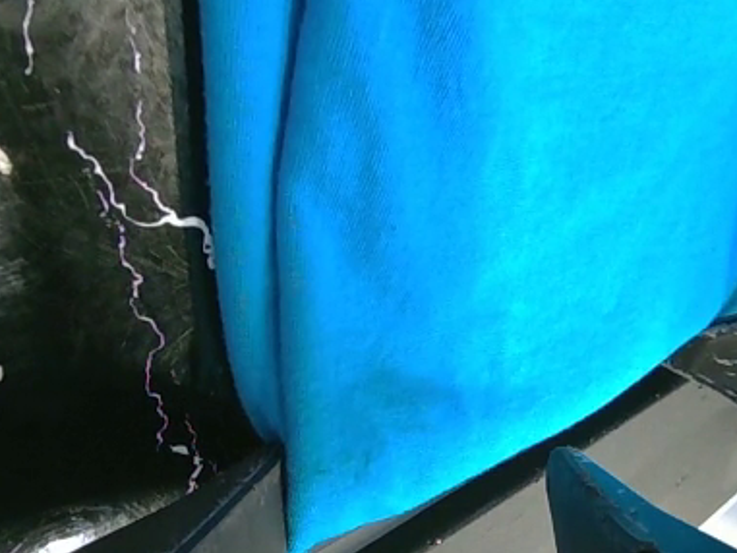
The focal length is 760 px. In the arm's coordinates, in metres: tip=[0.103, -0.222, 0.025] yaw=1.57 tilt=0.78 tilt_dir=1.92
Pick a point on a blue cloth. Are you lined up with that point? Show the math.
Blue cloth: at (511, 122)
Spot straight below the gripper: (394, 450)
Offset right in the picture ≈ 0.026 m
Offset up in the picture ≈ 0.062 m
Picture right, in the arm's axes = (cos(yaw), sin(yaw)) = (cos(1.57), sin(1.57)) = (0.001, 1.000)
Picture up, in the arm's axes = (-sin(yaw), cos(yaw)) = (-1.000, 0.001)
Move = offset right × picture right + offset up × picture up = 0.026 × (0.001, 1.000) + 0.062 × (-1.000, 0.001) = (-0.062, 0.026) m
Target = tip + move = (0.103, -0.222) + (-0.062, 0.026) = (0.041, -0.196) m
Length of the move = √((-0.062)² + 0.026²) = 0.067 m
Lined up (within 0.02 m)? 0.067 ≥ 0.02, so no
